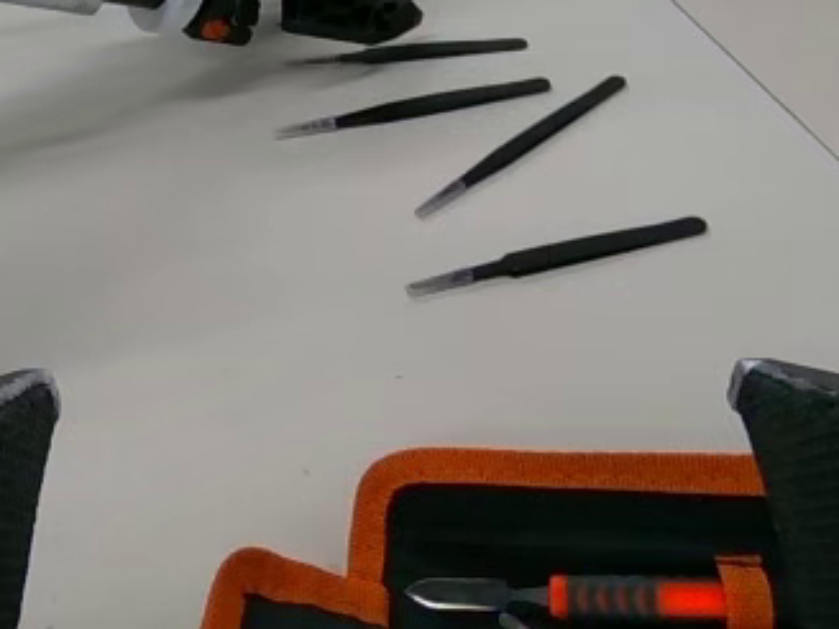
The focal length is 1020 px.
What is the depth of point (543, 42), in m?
0.457
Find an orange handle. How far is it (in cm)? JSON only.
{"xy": [571, 594], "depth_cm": 23.9}
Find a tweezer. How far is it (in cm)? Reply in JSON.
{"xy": [431, 106], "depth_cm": 41.8}
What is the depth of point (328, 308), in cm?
34.1
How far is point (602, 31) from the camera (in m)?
0.458
